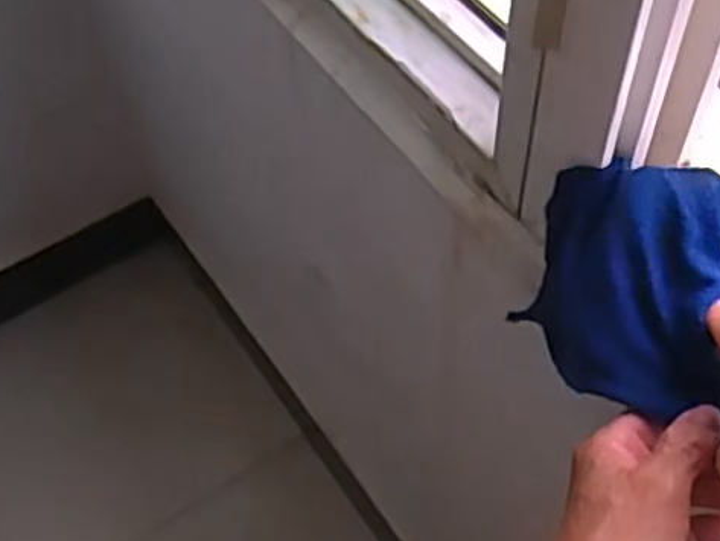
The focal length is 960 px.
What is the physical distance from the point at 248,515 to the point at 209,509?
55mm

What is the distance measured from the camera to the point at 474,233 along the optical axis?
0.591 metres

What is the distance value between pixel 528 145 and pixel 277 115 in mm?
326

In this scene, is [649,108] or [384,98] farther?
[384,98]

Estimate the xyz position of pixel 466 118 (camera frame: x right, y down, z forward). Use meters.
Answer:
(0.065, -0.093, 0.578)

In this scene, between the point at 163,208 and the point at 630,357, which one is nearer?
the point at 630,357

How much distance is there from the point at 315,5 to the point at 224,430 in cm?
82.4

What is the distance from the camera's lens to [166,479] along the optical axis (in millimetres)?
1333

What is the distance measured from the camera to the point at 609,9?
400 millimetres

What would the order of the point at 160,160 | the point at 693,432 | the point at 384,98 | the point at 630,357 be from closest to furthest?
the point at 693,432, the point at 630,357, the point at 384,98, the point at 160,160

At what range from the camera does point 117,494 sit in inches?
51.80

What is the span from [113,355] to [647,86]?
3.669 feet

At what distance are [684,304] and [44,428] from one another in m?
1.083

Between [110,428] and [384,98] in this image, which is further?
[110,428]

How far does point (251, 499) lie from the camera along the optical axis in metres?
1.340

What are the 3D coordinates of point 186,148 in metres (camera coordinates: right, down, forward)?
(-0.214, -0.151, 1.193)

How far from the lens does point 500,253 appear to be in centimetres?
58.4

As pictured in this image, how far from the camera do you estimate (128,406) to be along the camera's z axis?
1366 millimetres

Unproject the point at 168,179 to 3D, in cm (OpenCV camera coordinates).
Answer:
(-26.5, -12.7, 134.1)

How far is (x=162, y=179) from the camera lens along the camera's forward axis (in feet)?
4.491

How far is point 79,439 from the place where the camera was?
132.9 cm

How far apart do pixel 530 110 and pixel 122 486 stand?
98.9cm

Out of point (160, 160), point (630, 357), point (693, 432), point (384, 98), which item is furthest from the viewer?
point (160, 160)
